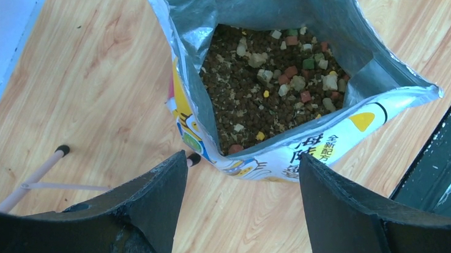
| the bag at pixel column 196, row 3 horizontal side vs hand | left |
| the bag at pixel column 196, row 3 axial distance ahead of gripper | 0.12 m |
